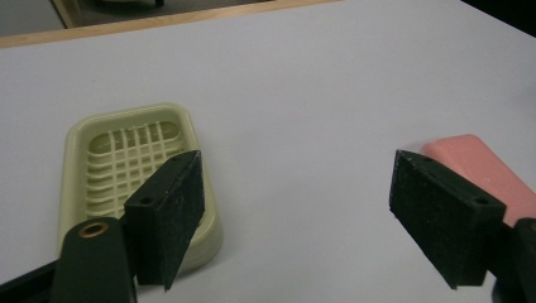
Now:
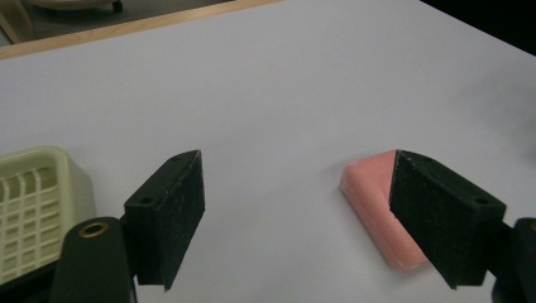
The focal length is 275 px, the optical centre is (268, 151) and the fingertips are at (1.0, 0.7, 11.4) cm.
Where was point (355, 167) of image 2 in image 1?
[434, 145]
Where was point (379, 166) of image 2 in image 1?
[457, 145]
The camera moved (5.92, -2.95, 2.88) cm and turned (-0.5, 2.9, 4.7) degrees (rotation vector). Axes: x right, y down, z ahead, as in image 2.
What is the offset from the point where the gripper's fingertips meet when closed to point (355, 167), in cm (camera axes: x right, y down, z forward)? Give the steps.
Same point in image 1: (434, 145)
Lens distortion: small
Corrected for the turn = (434, 145) rotated by (0.5, -2.9, -4.7) degrees = (415, 130)
Disparity in x = 415 - 355 = 60 px
Pixels from centre = 415 - 268 = 147 px
Depth = (focal length × move right - pixels from centre × move ahead) / disparity = (275 × 5.92 - 147 × 2.88) / 60 = (1628 - 423.36) / 60 = 1204.64 / 60 = 20.1 cm
Right of the camera = (x - centre x) × depth / focal length = (355 - 268) × 20.1 / 275 = 6.4 cm
Down from the camera = (y - centre y) × depth / focal length = (167 - 151) × 20.1 / 275 = 1.2 cm
From the fingertips = (right, down, depth) - fingertips = (6.4, 1.2, 20.1) - (1.0, 0.7, 11.4) = (5.4, 0.5, 8.7) cm
Between the fingers? no
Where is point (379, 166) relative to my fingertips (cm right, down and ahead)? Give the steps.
Same point in image 1: (457, 145)
Lens distortion: small
Corrected for the turn = (457, 145) rotated by (0.5, -2.9, -4.7) degrees = (436, 128)
Disparity in x = 436 - 379 = 57 px
Pixels from centre = 436 - 268 = 168 px
Depth = (focal length × move right - pixels from centre × move ahead) / disparity = (275 × 5.92 - 168 × 2.88) / 57 = (1628 - 483.84) / 57 = 1144.16 / 57 = 20.1 cm
Right of the camera = (x - centre x) × depth / focal length = (379 - 268) × 20.1 / 275 = 8.1 cm
Down from the camera = (y - centre y) × depth / focal length = (166 - 151) × 20.1 / 275 = 1.1 cm
From the fingertips = (right, down, depth) - fingertips = (8.1, 1.1, 20.1) - (1.0, 0.7, 11.4) = (7.1, 0.4, 8.7) cm
Between the fingers? no
